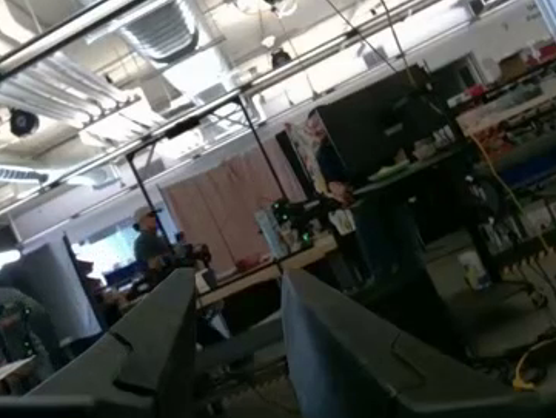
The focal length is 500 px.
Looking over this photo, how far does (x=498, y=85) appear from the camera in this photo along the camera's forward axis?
3.812 metres

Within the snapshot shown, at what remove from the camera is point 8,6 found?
2745mm

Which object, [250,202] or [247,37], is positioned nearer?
[250,202]

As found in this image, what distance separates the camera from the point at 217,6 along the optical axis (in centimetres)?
412.7

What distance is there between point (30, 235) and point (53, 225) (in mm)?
277

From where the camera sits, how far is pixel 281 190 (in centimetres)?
314.0

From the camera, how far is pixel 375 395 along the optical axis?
6.6cm

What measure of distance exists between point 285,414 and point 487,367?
3.558 feet

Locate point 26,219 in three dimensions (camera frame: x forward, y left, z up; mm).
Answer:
(5063, 2705, -115)

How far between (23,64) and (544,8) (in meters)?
4.570

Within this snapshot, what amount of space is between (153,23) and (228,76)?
168.7cm

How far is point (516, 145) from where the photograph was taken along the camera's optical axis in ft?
12.092

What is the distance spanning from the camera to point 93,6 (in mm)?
2790

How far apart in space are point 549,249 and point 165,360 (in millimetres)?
4182

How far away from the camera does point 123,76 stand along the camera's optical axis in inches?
180.95

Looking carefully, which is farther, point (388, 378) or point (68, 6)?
point (68, 6)

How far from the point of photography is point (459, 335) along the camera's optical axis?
2.740 metres

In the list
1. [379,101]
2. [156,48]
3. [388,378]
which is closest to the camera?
[388,378]

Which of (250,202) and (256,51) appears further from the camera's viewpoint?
(256,51)

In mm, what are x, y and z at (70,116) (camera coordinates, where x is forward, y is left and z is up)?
(4079, 1780, 795)

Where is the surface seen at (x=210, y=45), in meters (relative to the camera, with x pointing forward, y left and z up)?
(4.255, 0.589, 1.398)

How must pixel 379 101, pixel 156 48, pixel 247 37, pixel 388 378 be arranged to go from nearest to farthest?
pixel 388 378, pixel 379 101, pixel 156 48, pixel 247 37

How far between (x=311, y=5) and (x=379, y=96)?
7.103 ft
